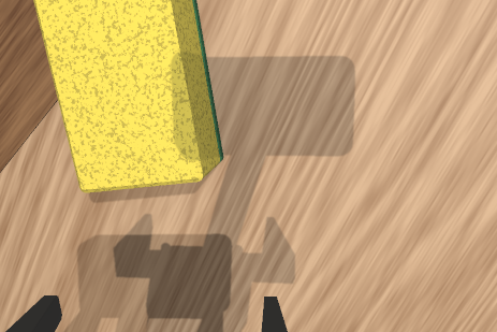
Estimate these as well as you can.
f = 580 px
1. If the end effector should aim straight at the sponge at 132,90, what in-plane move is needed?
1.3 in to the left / 1.1 in up
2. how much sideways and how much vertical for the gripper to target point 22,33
4.0 in to the left / 1.7 in up
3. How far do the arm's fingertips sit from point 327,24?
6.5 in
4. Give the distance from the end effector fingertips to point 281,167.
5.7 in
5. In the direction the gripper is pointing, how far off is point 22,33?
6.6 in
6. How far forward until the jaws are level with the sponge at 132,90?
4.5 in
